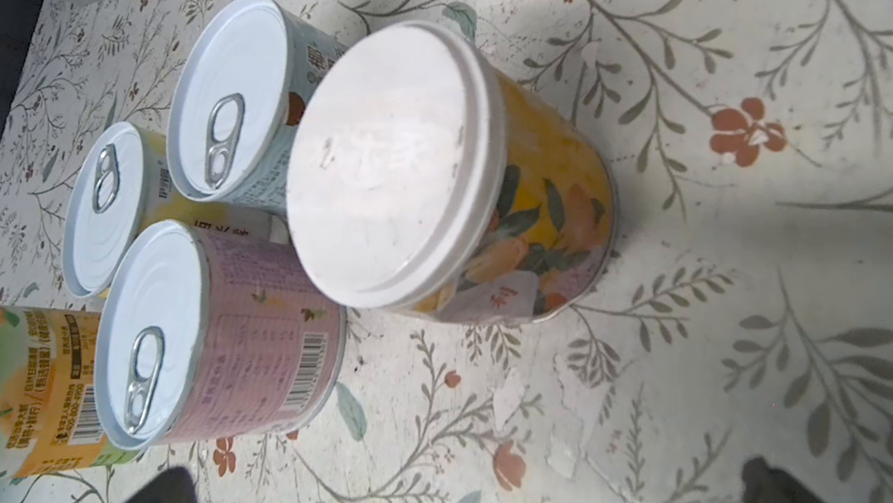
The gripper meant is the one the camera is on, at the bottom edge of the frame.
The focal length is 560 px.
(1) Is the gripper going to be short of the white-lidded orange can at (440,170) even after moving 9.5 centimetres in the direction it points?
A) No
B) Yes
Solution: A)
(2) For this image, determine the depth of the pink-labelled can at (224,333).
A) 18.6 centimetres
B) 40.8 centimetres
Solution: A)
(3) pointing at the white-lidded orange can at (440,170): required horizontal and vertical move
A) left: 0.6 centimetres / up: 3.8 centimetres
B) left: 0.6 centimetres / down: 3.8 centimetres
Solution: A)
(4) Does the pink-labelled can at (224,333) sit on the left-hand side of the gripper in this picture?
A) Yes
B) No
Solution: A)
